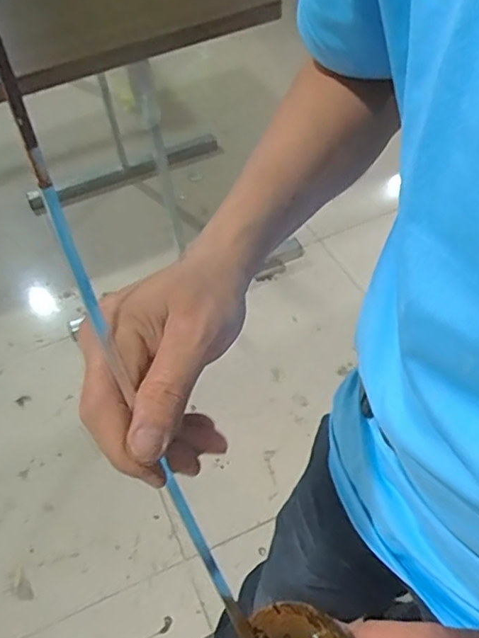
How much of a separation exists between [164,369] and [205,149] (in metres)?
2.131

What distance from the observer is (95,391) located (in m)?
0.256

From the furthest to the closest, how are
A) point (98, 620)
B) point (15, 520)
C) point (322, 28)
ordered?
point (15, 520) > point (98, 620) > point (322, 28)

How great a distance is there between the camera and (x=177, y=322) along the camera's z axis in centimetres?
27.2

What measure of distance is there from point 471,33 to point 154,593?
1275 mm

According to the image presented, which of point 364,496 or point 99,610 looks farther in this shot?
point 99,610

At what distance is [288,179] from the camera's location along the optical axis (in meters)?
0.359

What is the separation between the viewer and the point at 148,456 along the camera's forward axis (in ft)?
0.839

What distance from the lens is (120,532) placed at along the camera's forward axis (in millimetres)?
1317

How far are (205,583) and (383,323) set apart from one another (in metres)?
1.048

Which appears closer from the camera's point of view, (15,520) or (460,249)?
(460,249)

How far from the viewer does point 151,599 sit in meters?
1.227

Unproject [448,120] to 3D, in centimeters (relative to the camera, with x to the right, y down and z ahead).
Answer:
(8.8, -8.3, 23.9)

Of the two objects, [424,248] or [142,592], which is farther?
[142,592]

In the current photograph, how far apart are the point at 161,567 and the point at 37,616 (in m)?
0.287

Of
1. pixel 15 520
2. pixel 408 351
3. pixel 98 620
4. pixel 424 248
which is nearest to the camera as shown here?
pixel 424 248

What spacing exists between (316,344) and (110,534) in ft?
2.323

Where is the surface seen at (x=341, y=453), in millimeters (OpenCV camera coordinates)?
(96, 126, 526)

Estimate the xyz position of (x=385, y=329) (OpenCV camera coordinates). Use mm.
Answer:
(104, 8, 401)

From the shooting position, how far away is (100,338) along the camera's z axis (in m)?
0.260

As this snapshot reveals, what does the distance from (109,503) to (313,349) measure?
0.656 meters

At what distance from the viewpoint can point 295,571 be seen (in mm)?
654

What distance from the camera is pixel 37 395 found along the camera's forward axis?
5.342ft
